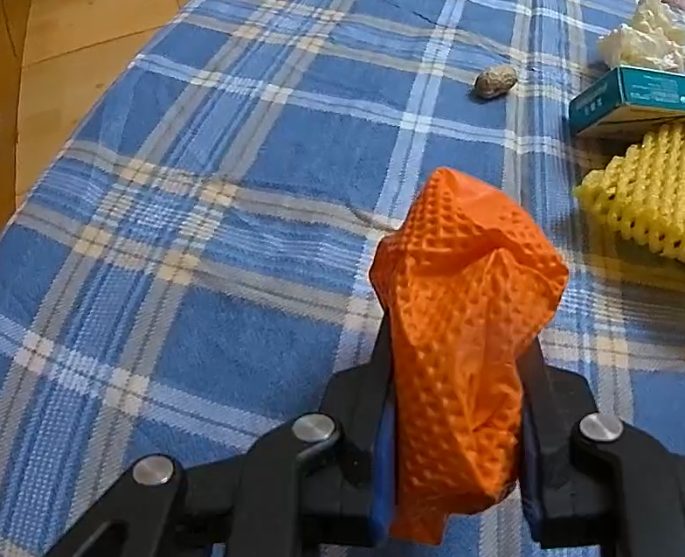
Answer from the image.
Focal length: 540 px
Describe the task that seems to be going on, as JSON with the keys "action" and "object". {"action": "gripping or picking up", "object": "crumpled orange item with a dimpled texture"}
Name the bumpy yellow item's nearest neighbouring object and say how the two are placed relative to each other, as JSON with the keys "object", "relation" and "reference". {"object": "bumpy yellow item", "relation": "next to", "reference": "teal box"}
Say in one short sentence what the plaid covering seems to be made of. The plaid covering seems to be made of woven fabric.
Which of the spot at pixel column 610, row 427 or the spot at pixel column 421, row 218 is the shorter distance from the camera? the spot at pixel column 610, row 427
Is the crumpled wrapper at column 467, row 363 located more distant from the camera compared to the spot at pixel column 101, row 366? no
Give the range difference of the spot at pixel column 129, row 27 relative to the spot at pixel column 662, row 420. 1.158 m
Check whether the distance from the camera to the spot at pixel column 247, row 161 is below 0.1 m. no
